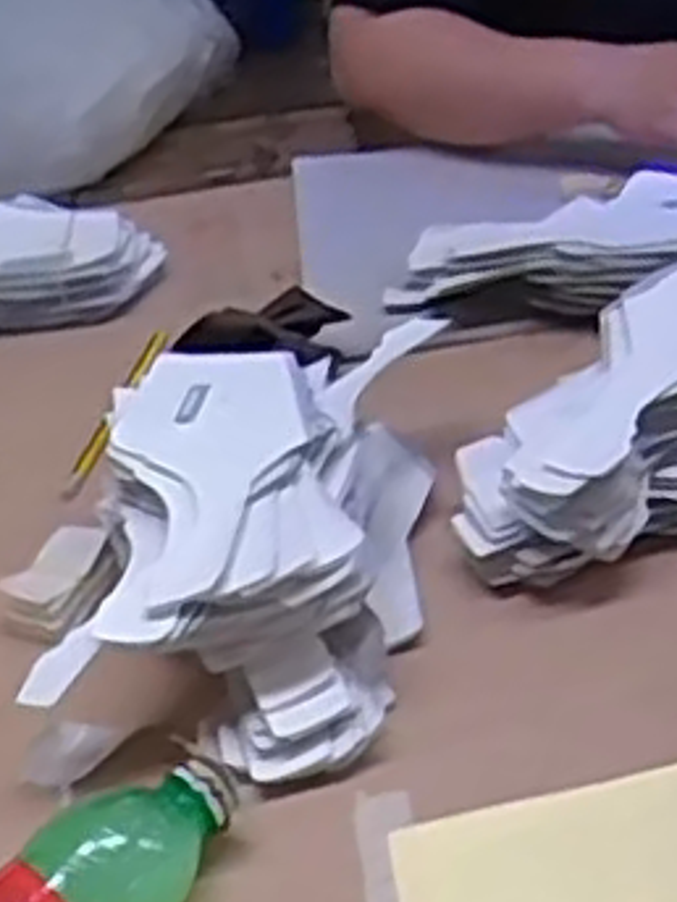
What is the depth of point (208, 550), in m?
0.679
